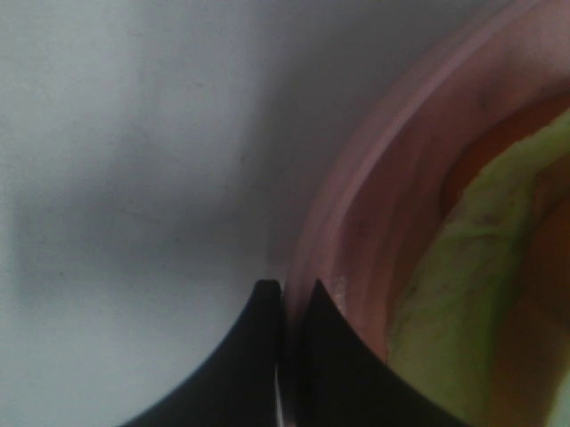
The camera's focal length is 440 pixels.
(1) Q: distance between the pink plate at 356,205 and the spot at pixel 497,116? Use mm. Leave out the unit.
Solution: 45
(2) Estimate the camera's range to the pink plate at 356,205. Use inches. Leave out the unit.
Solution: 5.0
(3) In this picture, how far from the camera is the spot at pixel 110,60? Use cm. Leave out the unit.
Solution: 11.2
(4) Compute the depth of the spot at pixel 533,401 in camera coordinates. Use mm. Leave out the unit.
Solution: 113
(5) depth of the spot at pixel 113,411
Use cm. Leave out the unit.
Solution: 14.8
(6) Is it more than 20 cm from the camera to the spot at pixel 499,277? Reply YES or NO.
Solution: NO
